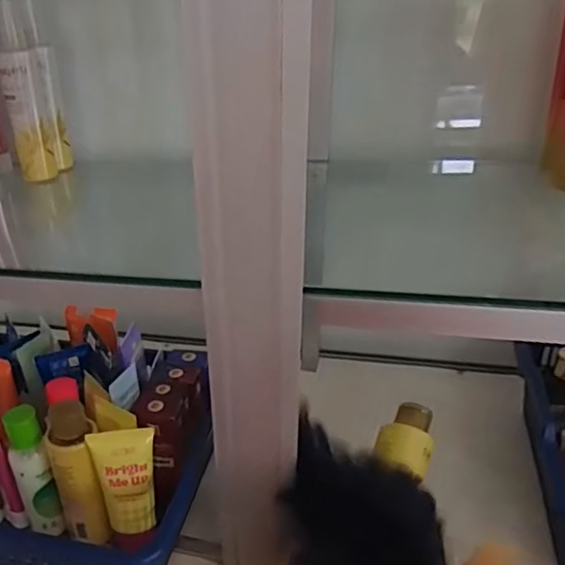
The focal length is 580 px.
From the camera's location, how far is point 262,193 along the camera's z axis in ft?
1.053

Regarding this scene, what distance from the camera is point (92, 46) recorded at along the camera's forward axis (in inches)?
26.92

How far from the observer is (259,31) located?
287mm

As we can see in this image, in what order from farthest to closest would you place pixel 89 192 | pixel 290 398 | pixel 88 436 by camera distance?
pixel 89 192, pixel 88 436, pixel 290 398

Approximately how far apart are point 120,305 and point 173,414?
0.399 meters

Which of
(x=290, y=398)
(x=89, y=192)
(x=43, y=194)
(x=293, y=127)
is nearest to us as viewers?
(x=293, y=127)

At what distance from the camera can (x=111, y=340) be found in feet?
1.765

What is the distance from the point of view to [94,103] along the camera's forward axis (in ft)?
2.321

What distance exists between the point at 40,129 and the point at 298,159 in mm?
377

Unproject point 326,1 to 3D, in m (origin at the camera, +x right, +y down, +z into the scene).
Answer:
(0.032, -0.240, 0.566)

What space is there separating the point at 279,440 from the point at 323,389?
315 millimetres

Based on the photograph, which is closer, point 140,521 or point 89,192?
point 140,521

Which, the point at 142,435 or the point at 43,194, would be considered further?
the point at 43,194

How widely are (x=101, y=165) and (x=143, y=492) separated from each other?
45.1 centimetres

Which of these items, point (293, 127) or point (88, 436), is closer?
point (293, 127)

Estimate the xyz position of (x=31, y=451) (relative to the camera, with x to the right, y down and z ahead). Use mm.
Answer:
(-204, 137, 434)

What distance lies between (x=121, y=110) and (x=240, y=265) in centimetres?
48.7

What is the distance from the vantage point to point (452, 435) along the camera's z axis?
0.618 meters

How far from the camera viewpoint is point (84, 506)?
0.442 metres

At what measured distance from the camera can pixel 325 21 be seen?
571mm

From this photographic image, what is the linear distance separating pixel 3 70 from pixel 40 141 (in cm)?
7.1

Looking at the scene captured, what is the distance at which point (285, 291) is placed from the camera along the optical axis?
34.2 cm

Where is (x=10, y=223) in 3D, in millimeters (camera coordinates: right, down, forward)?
(-312, -67, 641)
